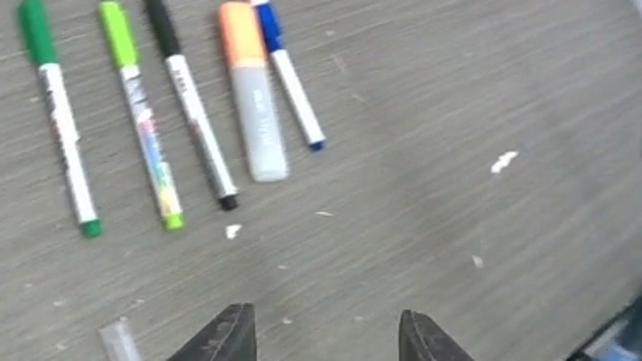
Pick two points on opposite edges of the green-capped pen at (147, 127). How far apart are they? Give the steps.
True span ≈ 14.2 cm
Edges: (108, 1), (178, 228)
Apparent span = √((178 − 108)² + (228 − 1)²) = 238 px
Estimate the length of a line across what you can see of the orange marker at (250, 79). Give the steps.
True span ≈ 11.7 cm
Edges: (235, 2), (271, 180)
Apparent span = √((271 − 235)² + (180 − 2)²) = 182 px
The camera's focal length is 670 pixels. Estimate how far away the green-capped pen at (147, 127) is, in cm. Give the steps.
Distance from the camera = focal length × true span / apparent span = 670 × 14.2 / 238 = 40.0 cm
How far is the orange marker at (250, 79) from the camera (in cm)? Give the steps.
Distance from the camera = focal length × true span / apparent span = 670 × 11.7 / 182 = 43.1 cm
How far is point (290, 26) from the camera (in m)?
0.461
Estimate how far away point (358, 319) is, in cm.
42.5
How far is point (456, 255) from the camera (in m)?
0.476
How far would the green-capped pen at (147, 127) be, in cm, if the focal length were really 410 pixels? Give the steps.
Distance from the camera = focal length × true span / apparent span = 410 × 14.2 / 238 = 24.5 cm
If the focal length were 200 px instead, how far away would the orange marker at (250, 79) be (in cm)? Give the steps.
Distance from the camera = focal length × true span / apparent span = 200 × 11.7 / 182 = 12.9 cm
